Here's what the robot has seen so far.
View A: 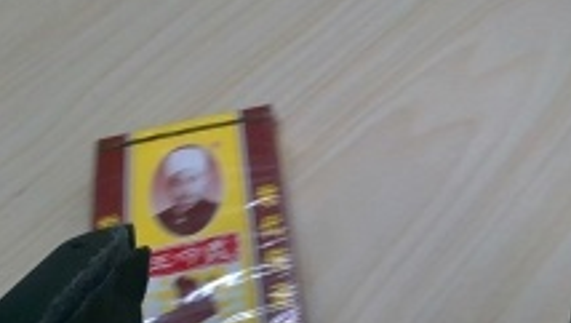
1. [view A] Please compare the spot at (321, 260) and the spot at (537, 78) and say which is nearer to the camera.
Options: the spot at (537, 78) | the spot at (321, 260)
the spot at (321, 260)
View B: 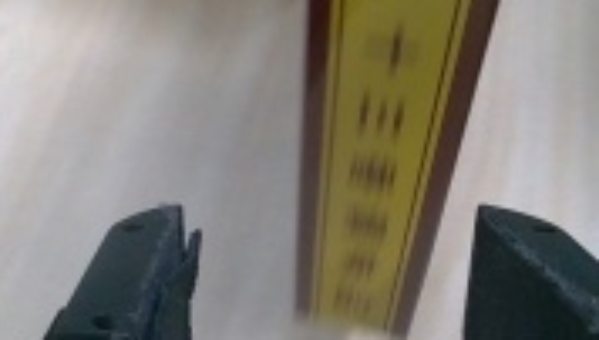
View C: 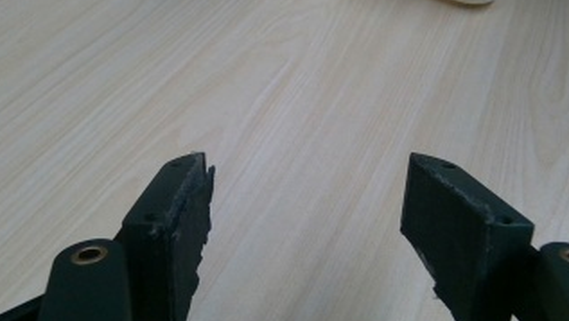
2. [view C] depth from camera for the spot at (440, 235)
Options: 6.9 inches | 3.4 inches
3.4 inches
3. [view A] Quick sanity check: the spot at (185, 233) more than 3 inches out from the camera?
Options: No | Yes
Yes
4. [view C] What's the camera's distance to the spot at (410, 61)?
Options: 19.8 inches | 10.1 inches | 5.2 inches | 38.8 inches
10.1 inches
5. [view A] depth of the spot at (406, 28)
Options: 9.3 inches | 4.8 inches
9.3 inches
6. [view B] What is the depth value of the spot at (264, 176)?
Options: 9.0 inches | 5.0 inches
9.0 inches
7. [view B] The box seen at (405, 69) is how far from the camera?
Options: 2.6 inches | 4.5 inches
4.5 inches
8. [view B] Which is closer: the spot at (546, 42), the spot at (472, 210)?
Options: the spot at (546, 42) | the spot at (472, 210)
the spot at (472, 210)
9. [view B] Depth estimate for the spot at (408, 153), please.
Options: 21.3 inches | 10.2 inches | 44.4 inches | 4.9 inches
4.9 inches
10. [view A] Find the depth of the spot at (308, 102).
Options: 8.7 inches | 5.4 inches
8.7 inches
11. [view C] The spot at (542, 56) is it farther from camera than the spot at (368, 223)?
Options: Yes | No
Yes
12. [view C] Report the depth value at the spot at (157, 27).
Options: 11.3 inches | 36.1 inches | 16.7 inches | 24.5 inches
11.3 inches
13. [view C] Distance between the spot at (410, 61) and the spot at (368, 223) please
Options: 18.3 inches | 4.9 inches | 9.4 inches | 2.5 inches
4.9 inches
